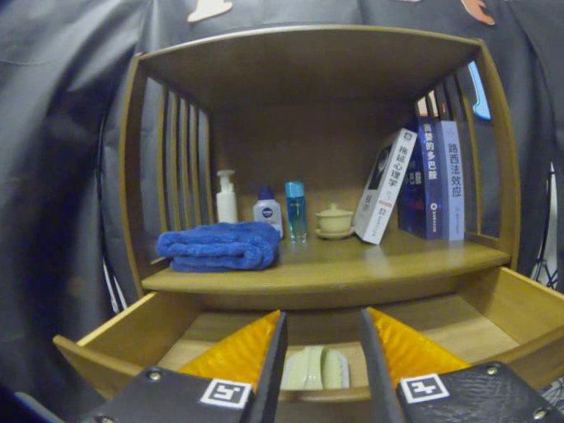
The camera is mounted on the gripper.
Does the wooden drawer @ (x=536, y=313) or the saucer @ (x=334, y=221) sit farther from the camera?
The saucer.

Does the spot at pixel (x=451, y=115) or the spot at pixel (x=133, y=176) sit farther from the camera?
The spot at pixel (x=451, y=115).

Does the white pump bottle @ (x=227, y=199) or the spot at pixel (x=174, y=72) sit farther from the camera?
The white pump bottle @ (x=227, y=199).

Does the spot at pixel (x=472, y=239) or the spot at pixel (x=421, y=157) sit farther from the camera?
The spot at pixel (x=421, y=157).

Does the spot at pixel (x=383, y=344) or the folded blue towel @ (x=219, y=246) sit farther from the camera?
The folded blue towel @ (x=219, y=246).

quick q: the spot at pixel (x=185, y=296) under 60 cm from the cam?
Yes.

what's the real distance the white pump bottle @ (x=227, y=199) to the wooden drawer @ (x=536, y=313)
~60.9 cm.

